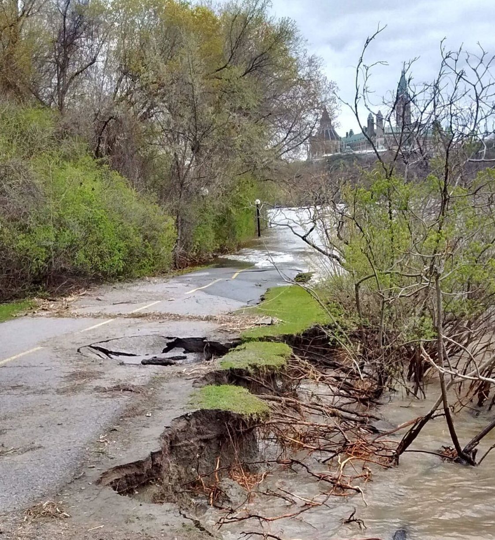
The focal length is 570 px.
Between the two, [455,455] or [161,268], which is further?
[161,268]

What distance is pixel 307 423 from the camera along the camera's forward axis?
645 centimetres

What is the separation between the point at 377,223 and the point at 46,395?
538 centimetres

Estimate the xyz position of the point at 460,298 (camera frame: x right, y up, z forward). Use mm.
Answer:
(3053, -410, 8102)

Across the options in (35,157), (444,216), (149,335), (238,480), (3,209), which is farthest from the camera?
(35,157)

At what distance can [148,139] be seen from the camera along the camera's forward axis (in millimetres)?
24562

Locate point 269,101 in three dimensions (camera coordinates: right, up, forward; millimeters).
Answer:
(1169, 8779, 29438)

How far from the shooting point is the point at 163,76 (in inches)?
918

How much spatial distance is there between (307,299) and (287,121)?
1855cm

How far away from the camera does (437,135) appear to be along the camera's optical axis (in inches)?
324

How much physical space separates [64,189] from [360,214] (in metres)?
9.97

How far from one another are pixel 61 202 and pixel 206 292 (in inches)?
187

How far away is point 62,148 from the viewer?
764 inches

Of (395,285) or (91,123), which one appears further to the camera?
(91,123)

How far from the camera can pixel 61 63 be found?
2264cm

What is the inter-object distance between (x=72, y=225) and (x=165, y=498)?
11775 millimetres

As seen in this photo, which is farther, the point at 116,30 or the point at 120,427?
the point at 116,30

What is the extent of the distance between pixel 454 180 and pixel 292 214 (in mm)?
24140

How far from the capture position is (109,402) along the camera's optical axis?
664cm

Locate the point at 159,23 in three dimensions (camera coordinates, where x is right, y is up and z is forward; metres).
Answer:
(-3.95, 11.05, 25.34)

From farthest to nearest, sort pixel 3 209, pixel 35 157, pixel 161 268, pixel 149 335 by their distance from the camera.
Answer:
pixel 161 268, pixel 35 157, pixel 3 209, pixel 149 335

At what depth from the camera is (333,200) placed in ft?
37.6

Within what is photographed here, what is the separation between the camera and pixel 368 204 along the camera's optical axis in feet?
28.6
